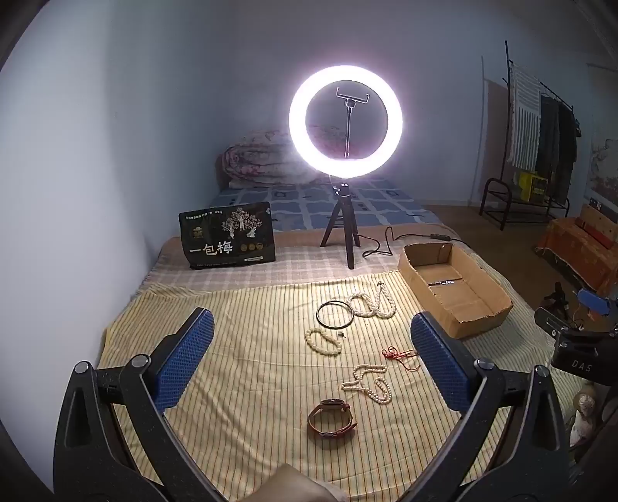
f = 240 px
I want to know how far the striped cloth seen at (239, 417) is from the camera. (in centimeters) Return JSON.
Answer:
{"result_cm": 25.3}
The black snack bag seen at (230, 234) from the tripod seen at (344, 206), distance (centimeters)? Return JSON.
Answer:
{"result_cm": 28.4}
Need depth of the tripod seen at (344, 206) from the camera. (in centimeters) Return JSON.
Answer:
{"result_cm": 56.4}
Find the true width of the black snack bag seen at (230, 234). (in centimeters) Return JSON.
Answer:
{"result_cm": 14.5}
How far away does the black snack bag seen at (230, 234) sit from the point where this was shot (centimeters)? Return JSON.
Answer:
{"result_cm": 56.1}
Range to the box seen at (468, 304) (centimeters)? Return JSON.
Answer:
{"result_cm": 41.9}
